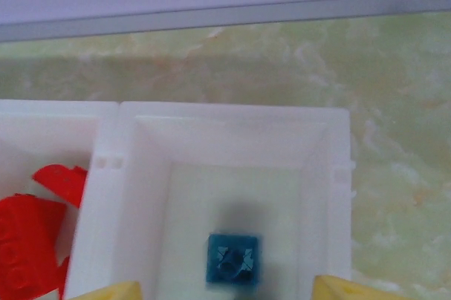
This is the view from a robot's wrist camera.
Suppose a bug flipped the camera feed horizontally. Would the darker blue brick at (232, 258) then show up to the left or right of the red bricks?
left
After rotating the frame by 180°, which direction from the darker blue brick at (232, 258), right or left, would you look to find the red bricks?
right
